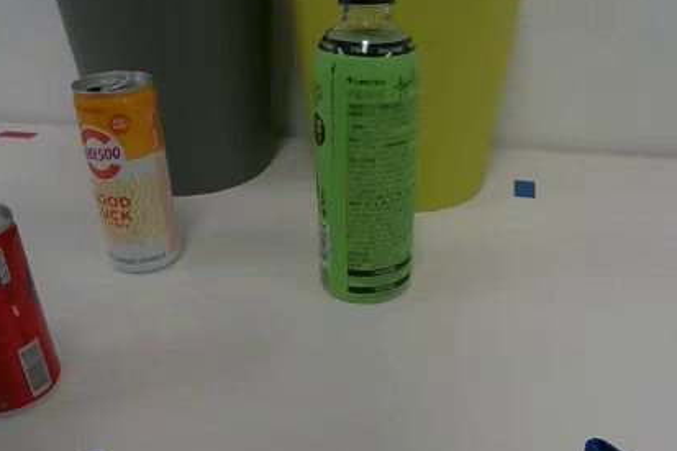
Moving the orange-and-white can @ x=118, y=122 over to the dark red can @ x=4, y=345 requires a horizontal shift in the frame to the left.
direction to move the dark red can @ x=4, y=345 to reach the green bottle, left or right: right
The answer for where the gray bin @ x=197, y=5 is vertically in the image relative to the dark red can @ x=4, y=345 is up.
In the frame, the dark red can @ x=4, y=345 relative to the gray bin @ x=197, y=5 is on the left.
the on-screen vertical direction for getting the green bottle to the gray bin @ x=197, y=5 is up
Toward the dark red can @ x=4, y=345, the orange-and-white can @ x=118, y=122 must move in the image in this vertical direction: down.
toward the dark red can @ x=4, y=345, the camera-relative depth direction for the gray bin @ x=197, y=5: closer
